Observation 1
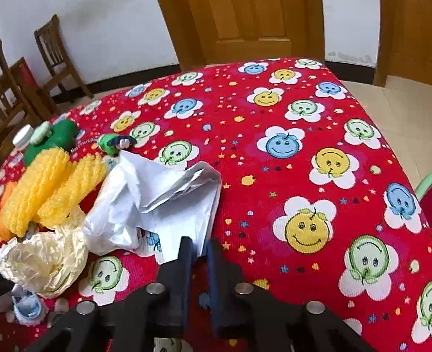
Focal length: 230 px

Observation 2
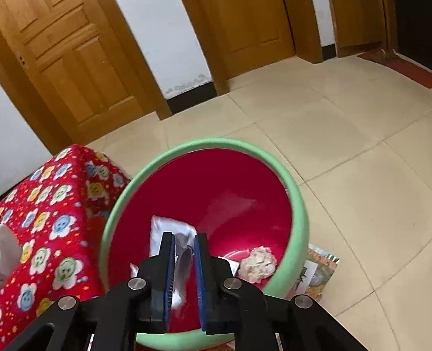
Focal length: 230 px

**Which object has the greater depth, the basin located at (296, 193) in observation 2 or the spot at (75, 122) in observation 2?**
the spot at (75, 122) in observation 2

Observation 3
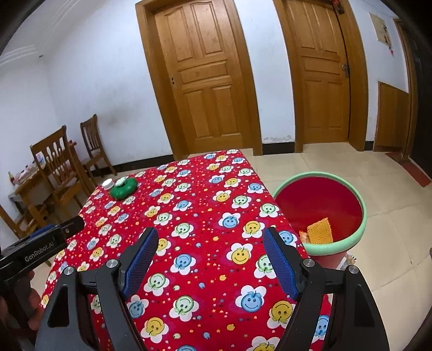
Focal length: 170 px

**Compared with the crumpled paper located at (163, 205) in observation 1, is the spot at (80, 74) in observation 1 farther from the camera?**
yep

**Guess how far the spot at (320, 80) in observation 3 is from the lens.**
126.0cm

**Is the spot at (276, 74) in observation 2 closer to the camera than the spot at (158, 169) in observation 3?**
nope

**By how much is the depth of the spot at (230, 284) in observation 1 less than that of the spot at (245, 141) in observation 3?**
172.7cm

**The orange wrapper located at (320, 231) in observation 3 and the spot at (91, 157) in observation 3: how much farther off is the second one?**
146.0cm

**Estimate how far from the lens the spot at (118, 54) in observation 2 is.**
132.3cm

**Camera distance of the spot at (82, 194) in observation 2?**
27.9cm

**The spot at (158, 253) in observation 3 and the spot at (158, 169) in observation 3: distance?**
33.6cm

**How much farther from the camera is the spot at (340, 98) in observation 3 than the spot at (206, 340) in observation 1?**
121.7cm

